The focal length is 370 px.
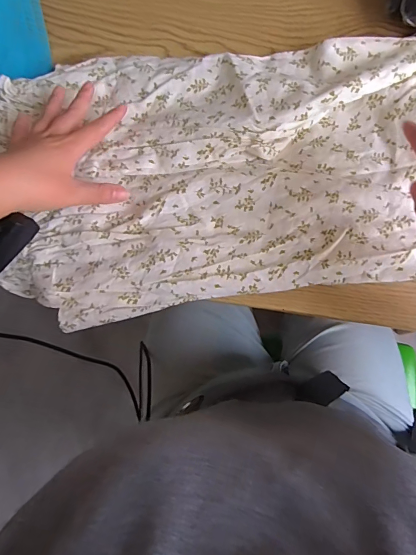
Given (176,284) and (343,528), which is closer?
(343,528)

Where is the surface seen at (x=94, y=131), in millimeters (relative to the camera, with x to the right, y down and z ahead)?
(-106, -142, 349)

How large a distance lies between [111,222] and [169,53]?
0.694 ft

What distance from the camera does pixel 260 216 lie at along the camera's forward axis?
354 millimetres

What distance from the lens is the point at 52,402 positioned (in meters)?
1.247

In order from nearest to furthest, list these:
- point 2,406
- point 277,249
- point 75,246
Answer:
1. point 277,249
2. point 75,246
3. point 2,406

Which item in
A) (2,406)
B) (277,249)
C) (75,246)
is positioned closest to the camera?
(277,249)

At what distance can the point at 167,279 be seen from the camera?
360mm

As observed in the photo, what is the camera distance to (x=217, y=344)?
54.4cm

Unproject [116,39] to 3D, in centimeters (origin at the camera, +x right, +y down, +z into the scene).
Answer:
(-11.0, -29.3, 43.0)

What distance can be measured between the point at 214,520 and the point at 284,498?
0.040 meters

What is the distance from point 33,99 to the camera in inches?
16.23

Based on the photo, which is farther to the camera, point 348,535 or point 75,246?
point 75,246

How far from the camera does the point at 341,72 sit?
352 millimetres

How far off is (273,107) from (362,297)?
208 millimetres

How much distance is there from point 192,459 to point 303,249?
0.198 m

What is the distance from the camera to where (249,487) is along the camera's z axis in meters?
0.223

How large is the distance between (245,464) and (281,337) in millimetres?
418

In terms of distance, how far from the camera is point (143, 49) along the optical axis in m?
0.420

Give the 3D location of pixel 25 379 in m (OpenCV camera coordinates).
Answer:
(-0.535, 0.291, 1.219)

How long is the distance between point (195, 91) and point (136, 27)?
0.454ft

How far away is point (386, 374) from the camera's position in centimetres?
53.3
